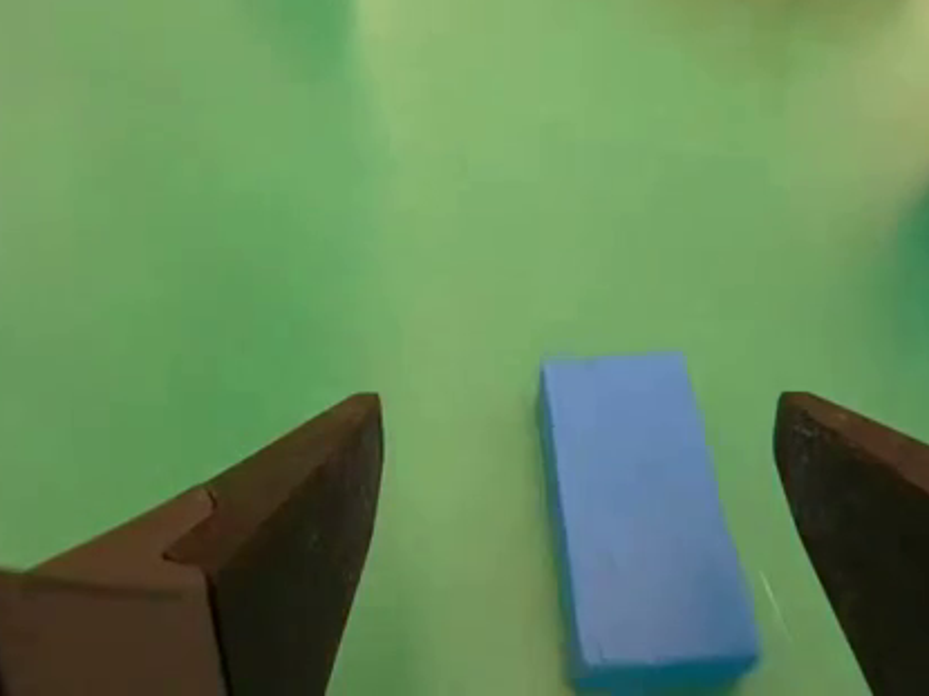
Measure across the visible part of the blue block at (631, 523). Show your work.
Physical size ≈ 3.0 cm
Endpoints: (558, 533), (722, 512)
Size in the image = √((722 - 558)² + (533 - 512)²) = 165 px
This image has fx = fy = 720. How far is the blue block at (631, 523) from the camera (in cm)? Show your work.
Depth = focal length · physical size / size in the image = 720 · 3.0 / 165 = 13.1 cm
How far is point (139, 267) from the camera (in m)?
0.18
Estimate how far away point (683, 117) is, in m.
0.23
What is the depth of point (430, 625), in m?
0.13
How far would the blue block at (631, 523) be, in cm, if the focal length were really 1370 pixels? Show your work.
Depth = focal length · physical size / size in the image = 1370 · 3.0 / 165 = 24.9 cm
